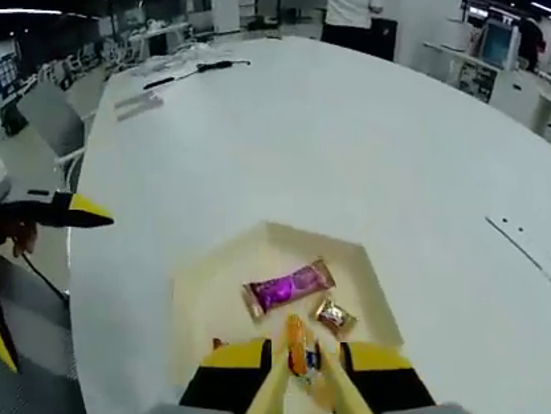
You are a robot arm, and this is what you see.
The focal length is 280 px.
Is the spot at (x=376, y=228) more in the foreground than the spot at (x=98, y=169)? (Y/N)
Y.

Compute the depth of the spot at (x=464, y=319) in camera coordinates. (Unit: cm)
Roughly 22.8 centimeters.

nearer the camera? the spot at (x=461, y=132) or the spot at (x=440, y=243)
The spot at (x=440, y=243).

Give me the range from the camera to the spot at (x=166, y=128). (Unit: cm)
Roughly 58.8 centimeters.

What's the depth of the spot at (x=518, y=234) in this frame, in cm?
Roughly 30.3 centimeters.

